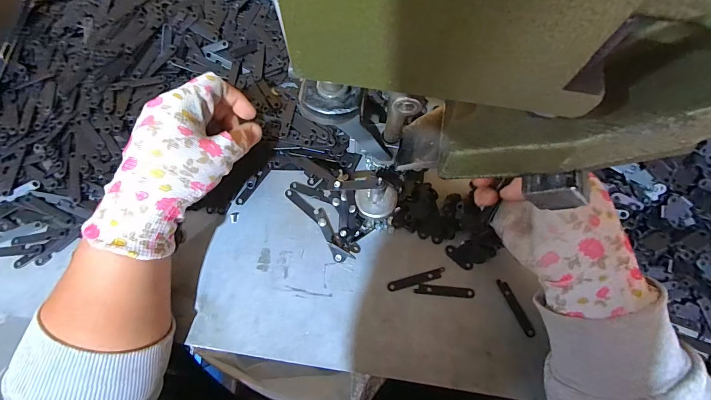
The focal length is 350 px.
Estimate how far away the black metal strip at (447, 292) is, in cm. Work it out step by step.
Edge pixels: (414, 288), (475, 294)
Actual size ≈ 5.5 cm
Apparent size = √((475 - 414)² + (294 - 288)²) = 61 px
Depth = focal length × actual size / apparent size = 350 × 5.5 / 61 = 31.6 cm
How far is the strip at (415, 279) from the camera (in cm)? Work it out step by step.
Edge pixels: (387, 288), (444, 271)
Actual size ≈ 5.5 cm
Apparent size = √((444 - 387)² + (288 - 271)²) = 59 px
Depth = focal length × actual size / apparent size = 350 × 5.5 / 59 = 32.6 cm
